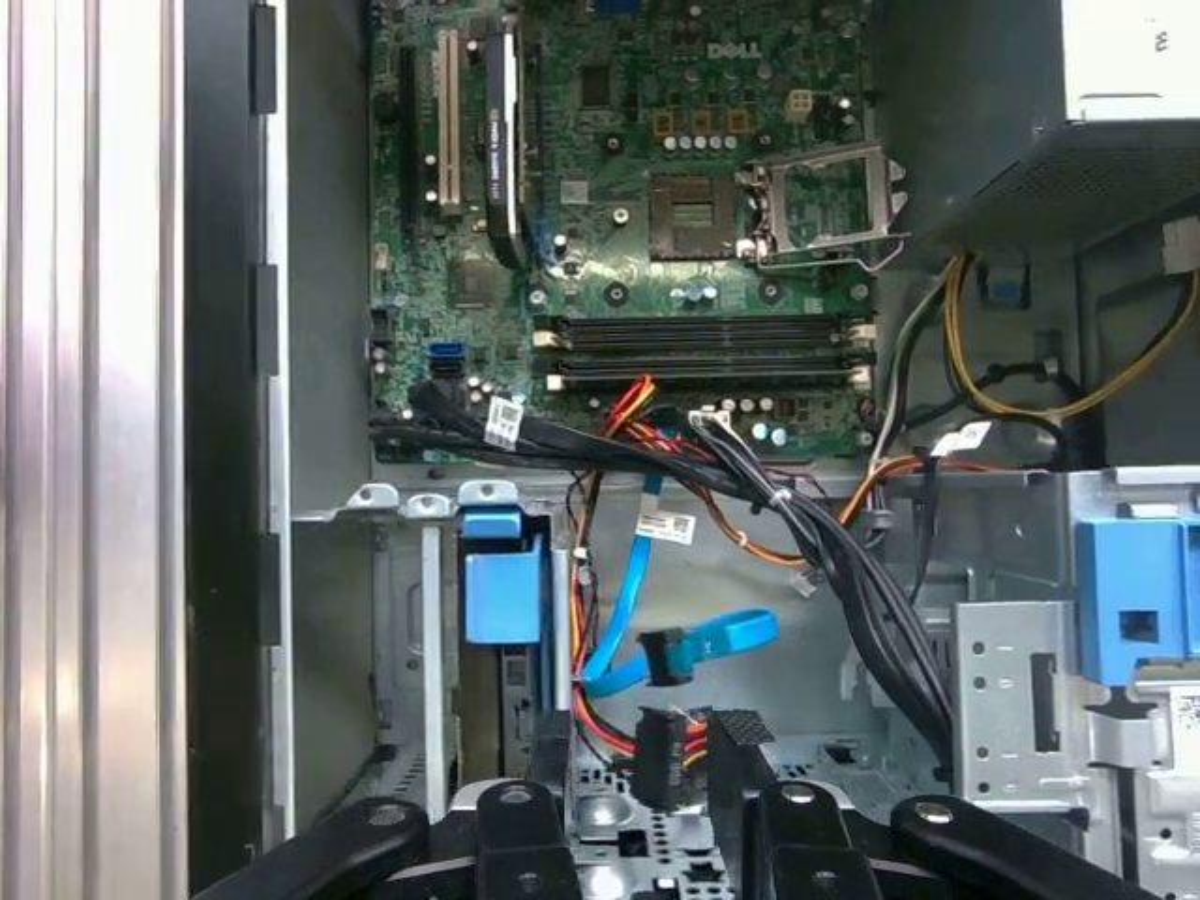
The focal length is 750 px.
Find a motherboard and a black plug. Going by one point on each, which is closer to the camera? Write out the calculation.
Motherboard: at (657, 225), depth: about 36.1 cm
Black plug: at (660, 756), depth: about 19.2 cm
Depths: 19.2 < 36.1
Closer to the camera: black plug
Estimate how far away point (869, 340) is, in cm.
34.9
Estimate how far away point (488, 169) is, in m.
0.295
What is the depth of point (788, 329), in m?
0.355
